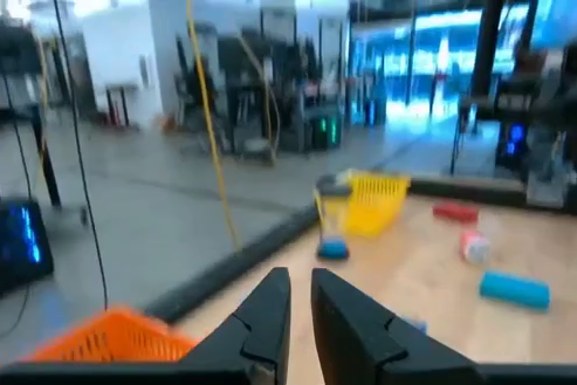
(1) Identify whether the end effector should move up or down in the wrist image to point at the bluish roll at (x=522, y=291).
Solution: In my own camera frame, to point at the bluish roll at (x=522, y=291) I have to go down.
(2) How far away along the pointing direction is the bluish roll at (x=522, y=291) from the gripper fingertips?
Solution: Measured along the approach axis, the fingertips are short of the bluish roll at (x=522, y=291) by 245 millimetres.
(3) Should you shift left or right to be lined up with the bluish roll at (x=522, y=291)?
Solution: The side of the gripper that the bluish roll at (x=522, y=291) is on is the right.
